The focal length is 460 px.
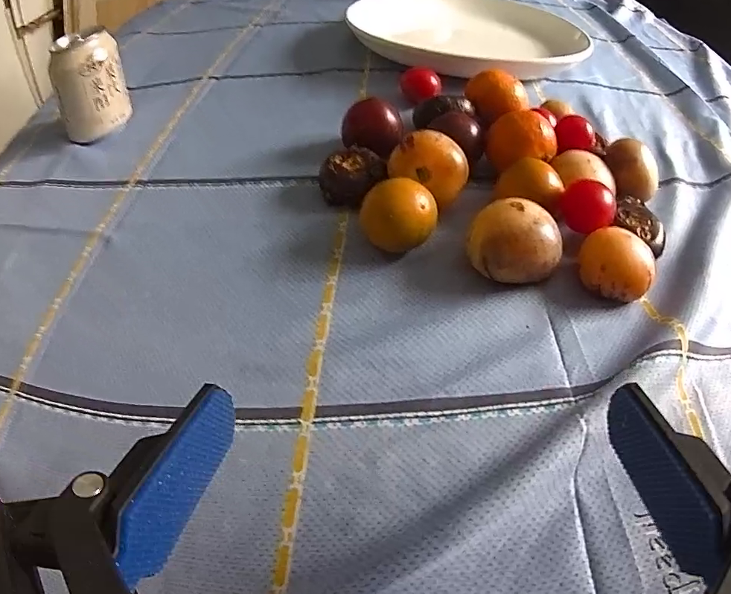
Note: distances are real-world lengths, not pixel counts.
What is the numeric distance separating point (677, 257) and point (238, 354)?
0.245 meters

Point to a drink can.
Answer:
(89, 86)

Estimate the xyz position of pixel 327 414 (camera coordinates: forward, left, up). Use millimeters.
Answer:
(168, 15, -44)

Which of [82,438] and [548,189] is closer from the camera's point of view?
[82,438]

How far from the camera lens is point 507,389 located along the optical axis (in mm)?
170

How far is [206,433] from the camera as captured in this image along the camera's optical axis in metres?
0.102

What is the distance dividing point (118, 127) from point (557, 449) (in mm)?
398

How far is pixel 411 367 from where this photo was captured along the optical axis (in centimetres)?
18.3

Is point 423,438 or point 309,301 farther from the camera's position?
point 309,301

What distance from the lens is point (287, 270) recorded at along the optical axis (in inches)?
9.00

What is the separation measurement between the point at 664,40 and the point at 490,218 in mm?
594

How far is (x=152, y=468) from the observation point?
0.078 m

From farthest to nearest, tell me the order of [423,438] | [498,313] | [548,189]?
[548,189] > [498,313] > [423,438]

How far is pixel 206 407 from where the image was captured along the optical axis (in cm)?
10.3

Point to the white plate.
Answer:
(539, 59)

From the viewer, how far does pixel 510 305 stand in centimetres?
20.5

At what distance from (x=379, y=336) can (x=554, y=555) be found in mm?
114

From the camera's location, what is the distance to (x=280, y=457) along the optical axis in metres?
0.157

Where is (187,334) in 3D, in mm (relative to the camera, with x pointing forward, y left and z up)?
(203, 83, -18)
